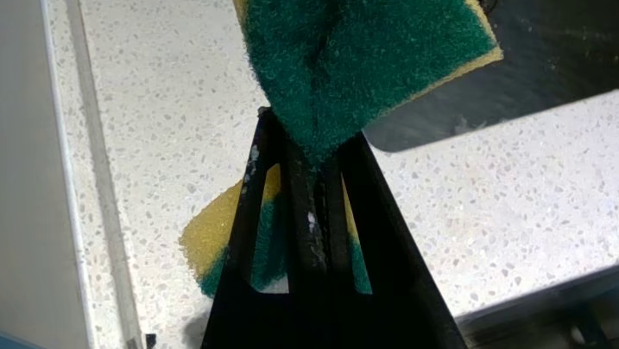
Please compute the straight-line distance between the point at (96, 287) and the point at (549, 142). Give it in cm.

That's roughly 27.9 cm.

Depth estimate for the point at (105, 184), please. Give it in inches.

The point at (105, 184) sits about 12.5 in away.

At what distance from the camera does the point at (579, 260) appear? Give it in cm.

33.2 cm, roughly.

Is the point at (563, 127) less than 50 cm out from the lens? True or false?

true

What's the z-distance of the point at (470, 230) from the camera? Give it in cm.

Close to 33.4 cm.

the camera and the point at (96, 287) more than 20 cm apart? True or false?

true

